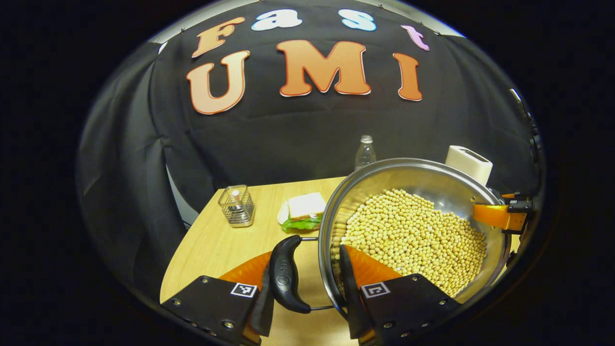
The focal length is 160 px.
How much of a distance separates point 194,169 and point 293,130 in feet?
1.702

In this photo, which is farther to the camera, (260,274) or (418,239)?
(418,239)

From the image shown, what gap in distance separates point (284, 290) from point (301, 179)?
24.01 inches

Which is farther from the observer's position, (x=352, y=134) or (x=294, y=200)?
(x=352, y=134)

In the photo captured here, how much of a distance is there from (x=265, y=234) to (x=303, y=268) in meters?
0.131

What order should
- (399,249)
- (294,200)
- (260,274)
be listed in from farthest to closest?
1. (294,200)
2. (399,249)
3. (260,274)

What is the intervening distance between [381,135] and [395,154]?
0.395 feet

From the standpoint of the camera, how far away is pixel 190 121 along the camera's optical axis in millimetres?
511

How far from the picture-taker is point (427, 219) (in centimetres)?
17.2

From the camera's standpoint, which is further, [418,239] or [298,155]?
[298,155]

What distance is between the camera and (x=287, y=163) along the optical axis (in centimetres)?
63.7

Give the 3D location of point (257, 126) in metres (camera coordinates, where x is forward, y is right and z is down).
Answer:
(0.552, -0.194, -0.206)

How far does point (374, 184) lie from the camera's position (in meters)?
0.201

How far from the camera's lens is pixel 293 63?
41.6 centimetres

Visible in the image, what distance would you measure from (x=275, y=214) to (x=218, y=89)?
1.862ft

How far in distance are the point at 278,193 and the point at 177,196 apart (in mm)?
548

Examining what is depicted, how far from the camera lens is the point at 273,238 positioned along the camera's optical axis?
329mm

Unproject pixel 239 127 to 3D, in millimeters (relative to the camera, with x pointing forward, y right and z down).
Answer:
(552, -273, -205)

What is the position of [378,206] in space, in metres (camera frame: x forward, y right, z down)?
(0.201, 0.102, 0.055)

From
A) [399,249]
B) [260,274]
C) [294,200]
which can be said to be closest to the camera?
[260,274]

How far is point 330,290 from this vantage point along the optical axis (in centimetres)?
7.6

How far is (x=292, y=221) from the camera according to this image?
35.7 cm

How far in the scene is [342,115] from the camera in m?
0.518
